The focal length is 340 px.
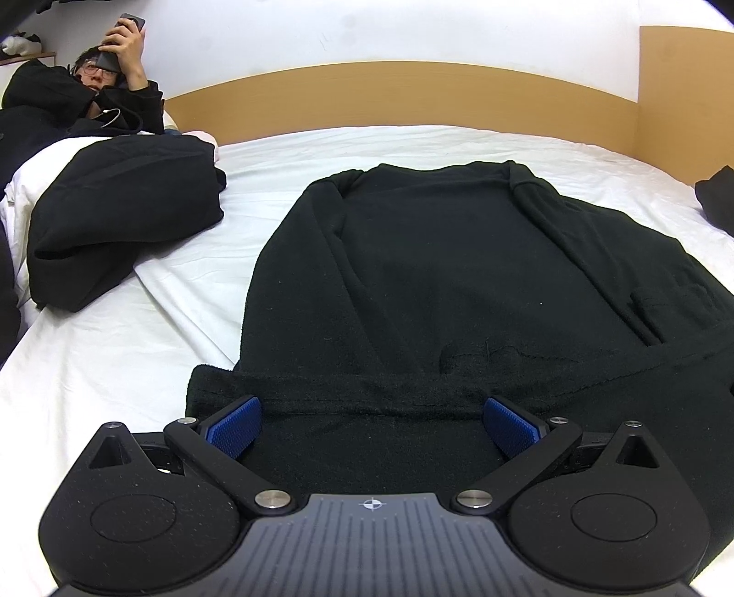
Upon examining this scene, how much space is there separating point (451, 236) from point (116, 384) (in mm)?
275

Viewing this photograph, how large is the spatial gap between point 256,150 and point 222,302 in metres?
0.625

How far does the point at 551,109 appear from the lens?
2.416 ft

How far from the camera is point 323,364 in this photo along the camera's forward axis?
16.7cm

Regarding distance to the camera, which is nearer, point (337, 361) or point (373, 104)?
point (337, 361)

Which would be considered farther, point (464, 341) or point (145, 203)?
point (145, 203)

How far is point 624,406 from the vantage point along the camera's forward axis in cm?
13.0

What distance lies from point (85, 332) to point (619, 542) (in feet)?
1.090

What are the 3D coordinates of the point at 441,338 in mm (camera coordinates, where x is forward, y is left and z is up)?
(188, -41, -9)

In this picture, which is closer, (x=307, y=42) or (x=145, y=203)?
(x=145, y=203)

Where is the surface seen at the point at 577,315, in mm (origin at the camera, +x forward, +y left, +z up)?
(194, -136, 5)

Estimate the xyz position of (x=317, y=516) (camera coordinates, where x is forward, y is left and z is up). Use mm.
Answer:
(58, 9, -36)

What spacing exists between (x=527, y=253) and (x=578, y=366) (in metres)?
0.137

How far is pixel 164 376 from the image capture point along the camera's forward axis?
173 mm

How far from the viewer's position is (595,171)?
0.530 meters

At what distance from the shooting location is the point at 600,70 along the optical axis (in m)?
0.664

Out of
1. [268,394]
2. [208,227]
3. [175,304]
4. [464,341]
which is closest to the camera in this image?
[268,394]

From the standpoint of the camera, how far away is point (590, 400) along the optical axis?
13.6cm

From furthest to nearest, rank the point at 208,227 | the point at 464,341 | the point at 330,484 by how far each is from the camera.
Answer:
the point at 208,227 → the point at 464,341 → the point at 330,484

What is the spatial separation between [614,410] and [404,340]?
11.6 cm

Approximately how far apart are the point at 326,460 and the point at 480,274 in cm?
16.6

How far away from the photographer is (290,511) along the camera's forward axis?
60 millimetres

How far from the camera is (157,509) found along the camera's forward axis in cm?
5.2
